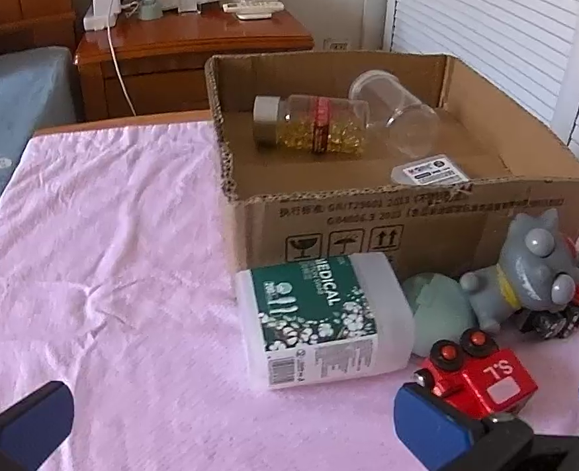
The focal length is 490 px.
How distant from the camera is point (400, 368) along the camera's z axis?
0.25m

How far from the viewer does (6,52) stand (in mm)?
936

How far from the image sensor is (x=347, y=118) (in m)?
0.38

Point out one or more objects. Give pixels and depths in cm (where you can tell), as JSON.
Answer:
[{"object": "white medical bottle", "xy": [323, 318], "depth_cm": 23.4}, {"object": "red toy train", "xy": [478, 378], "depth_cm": 22.6}, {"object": "pink cloth", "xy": [108, 289], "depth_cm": 29.5}, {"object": "clear jar", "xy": [399, 110]}, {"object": "pill bottle", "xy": [313, 126], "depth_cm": 38.3}, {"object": "green ball", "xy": [439, 312], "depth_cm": 26.7}]

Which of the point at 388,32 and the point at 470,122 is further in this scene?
the point at 388,32

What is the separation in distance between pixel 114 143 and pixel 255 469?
34.0 cm

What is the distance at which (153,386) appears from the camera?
24.5cm

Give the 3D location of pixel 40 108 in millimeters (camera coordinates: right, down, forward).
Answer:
(-403, -216, 719)

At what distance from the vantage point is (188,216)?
35.8 centimetres

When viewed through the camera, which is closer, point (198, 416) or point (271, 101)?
point (198, 416)

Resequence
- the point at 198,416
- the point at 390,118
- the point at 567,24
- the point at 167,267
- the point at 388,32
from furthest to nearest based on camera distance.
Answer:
the point at 388,32 → the point at 567,24 → the point at 390,118 → the point at 167,267 → the point at 198,416

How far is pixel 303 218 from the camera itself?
25.6 centimetres

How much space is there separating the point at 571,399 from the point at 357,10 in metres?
1.31

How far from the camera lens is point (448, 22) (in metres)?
1.03

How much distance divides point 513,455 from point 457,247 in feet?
0.75

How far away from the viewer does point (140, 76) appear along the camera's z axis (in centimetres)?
90.3

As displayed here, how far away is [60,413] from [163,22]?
1.05m

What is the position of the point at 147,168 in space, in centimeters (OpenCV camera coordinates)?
(-12.0, -5.8, 40.7)
